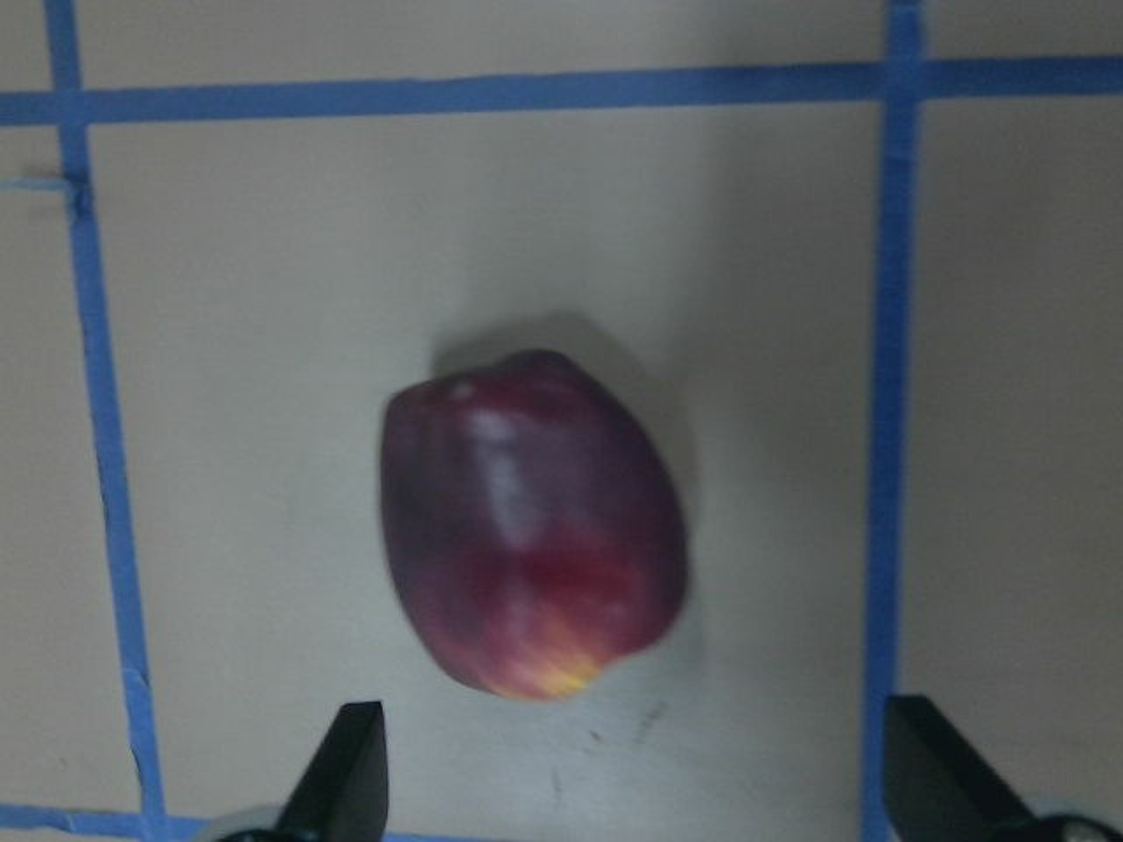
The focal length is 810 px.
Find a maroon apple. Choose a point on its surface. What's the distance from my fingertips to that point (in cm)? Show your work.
Where the fingertips would meet: at (629, 715), depth ≈ 16.0 cm
Maroon apple: at (532, 527), depth ≈ 20.3 cm
Ahead = object depth - fingertip depth = 20.3 - 16.0 = 4.3 cm
Right of the fingertips ≈ -2.1 cm
Down from the fingertips ≈ -3.2 cm
Distance = √(ahead² + right² + down²) = √(4.3² + (-2.1)² + (-3.2)²) = 5.8 cm
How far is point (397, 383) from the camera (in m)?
0.238
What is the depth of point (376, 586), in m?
0.250
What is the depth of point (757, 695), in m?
0.244
